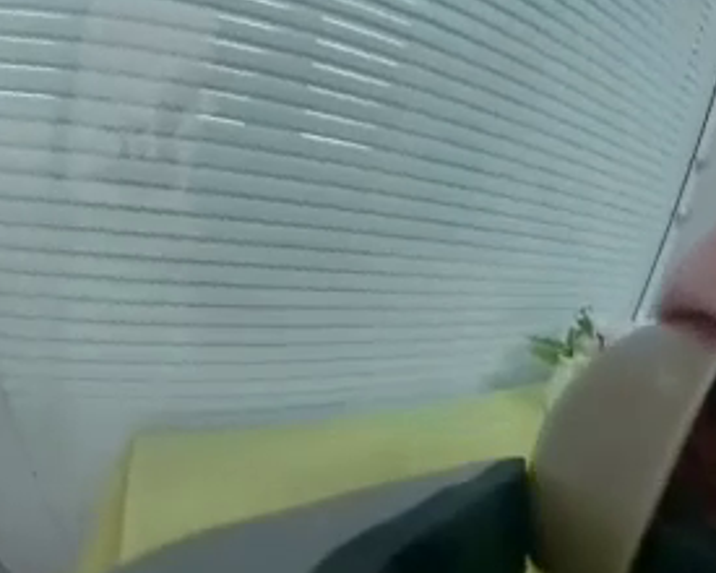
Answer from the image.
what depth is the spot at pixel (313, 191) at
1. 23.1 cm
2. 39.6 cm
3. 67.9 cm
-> 2.
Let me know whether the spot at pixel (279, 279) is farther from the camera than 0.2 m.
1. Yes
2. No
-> 1.
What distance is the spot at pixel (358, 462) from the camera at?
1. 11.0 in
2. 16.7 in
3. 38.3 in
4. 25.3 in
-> 2.
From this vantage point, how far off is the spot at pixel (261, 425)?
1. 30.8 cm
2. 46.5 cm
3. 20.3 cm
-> 2.
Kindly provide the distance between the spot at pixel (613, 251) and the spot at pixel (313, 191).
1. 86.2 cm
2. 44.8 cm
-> 2.
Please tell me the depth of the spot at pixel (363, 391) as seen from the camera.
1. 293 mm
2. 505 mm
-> 2.
